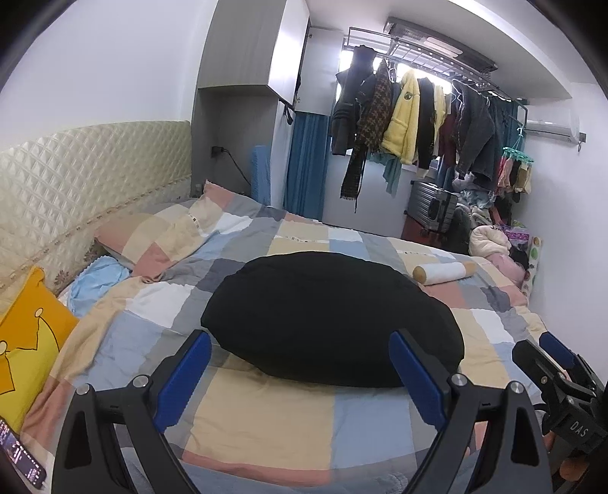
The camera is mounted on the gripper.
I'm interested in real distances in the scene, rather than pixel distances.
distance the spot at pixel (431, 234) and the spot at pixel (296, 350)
about 207.4cm
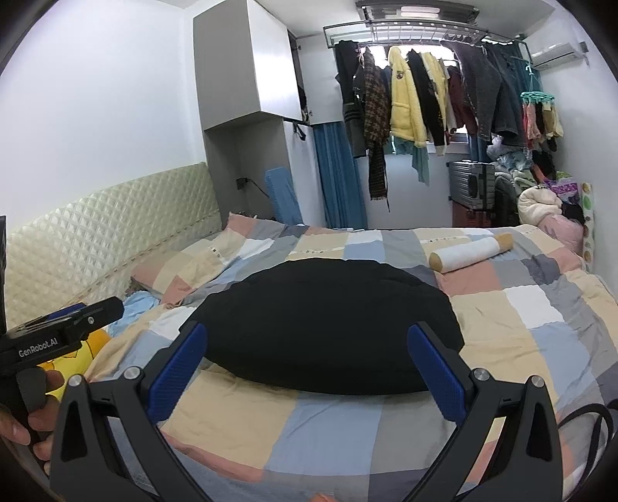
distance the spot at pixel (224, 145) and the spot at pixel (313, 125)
about 102.0cm
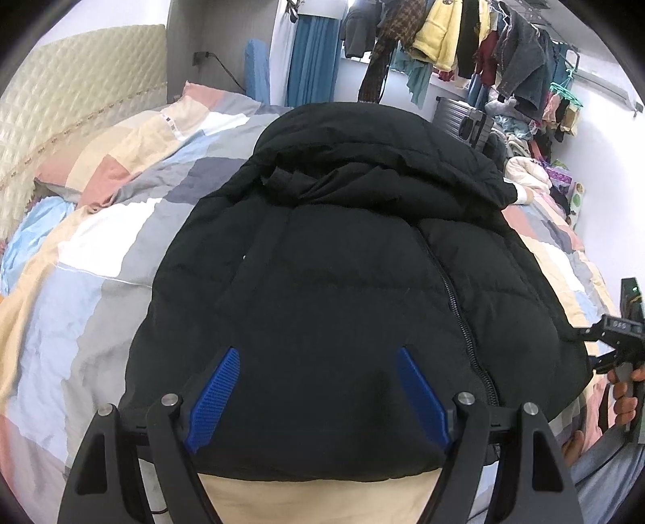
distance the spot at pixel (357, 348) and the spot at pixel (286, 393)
about 6.2cm
